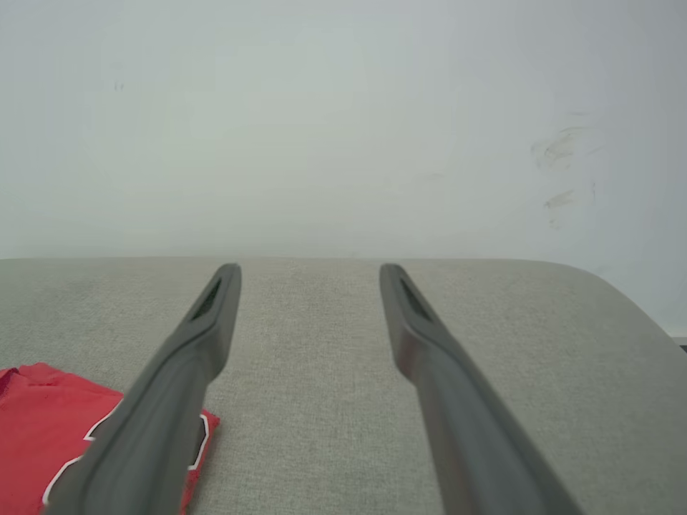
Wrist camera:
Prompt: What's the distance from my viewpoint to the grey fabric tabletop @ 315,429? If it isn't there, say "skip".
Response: About 26.4 centimeters.

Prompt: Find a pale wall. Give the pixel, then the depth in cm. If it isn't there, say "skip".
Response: 308,129, 58.9 centimeters

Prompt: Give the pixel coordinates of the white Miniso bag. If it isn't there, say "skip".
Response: skip

